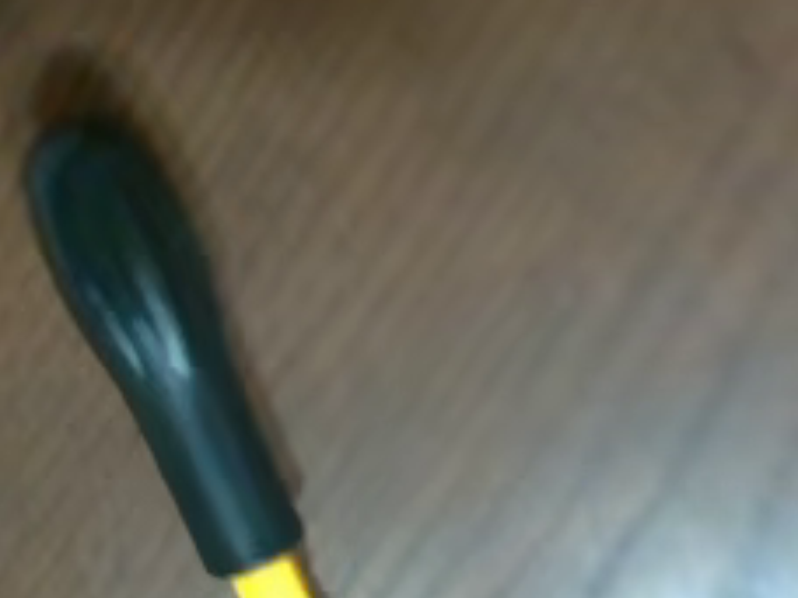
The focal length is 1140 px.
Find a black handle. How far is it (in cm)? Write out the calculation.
Position in the image: (113, 222)
Opposite edges: (66, 124), (261, 561)
Size in pixels = √((261 - 66)² + (561 - 124)²) = 479 px
True size ≈ 7.6 cm
Depth = focal length · true size / size in pixels = 1140 · 7.6 / 479 = 18.1 cm
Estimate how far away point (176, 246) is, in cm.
18.0
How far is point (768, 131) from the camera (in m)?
0.18
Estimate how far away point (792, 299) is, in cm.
18.8
